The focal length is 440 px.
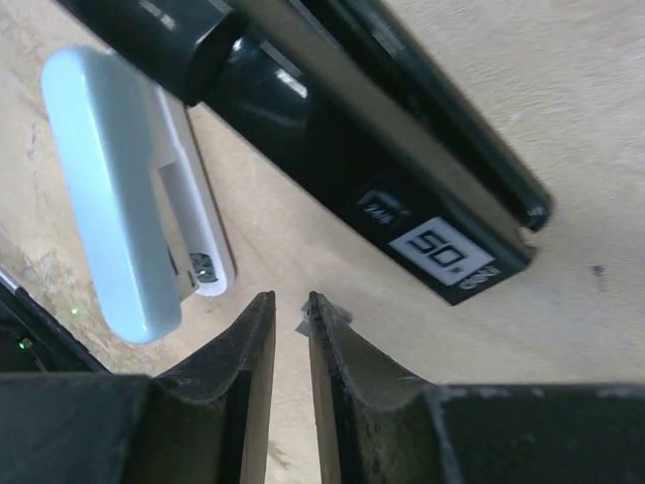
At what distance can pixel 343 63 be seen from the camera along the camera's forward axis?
0.313 ft

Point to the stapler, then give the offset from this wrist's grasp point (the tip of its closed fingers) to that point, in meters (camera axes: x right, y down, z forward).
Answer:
(342, 121), offset (0.016, -0.052, -0.059)

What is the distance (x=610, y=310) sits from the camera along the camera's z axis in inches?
5.14

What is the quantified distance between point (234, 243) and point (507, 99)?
0.116 meters

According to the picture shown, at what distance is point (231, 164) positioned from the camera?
16.8cm

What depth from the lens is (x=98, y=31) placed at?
0.086m

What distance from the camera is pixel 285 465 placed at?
0.248 m

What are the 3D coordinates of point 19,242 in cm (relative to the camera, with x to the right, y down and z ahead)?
(-20.0, 0.0, 27.4)

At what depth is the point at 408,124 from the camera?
9.9 cm

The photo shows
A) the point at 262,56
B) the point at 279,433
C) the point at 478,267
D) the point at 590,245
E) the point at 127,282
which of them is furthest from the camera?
the point at 279,433

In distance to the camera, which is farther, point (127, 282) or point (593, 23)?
point (127, 282)

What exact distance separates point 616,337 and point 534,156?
0.060 m

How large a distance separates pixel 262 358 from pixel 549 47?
10.2 cm

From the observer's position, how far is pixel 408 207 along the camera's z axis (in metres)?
0.098

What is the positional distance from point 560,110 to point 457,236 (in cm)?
4.6

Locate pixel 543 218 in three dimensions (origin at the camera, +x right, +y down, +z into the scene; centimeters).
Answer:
(5.9, -0.6, 12.1)

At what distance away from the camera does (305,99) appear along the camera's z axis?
8.7cm

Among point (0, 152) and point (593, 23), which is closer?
point (593, 23)
